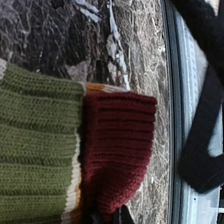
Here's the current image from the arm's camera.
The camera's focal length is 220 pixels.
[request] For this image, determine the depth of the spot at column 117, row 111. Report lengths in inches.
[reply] About 3.5 in.
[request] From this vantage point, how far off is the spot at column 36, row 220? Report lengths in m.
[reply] 0.067 m from the camera.
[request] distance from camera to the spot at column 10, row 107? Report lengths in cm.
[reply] Estimated at 6.2 cm.
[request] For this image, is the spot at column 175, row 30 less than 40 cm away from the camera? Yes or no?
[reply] yes
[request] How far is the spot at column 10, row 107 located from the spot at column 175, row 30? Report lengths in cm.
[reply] Roughly 22.9 cm in a straight line.
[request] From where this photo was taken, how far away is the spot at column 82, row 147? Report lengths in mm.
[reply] Depth: 86 mm.
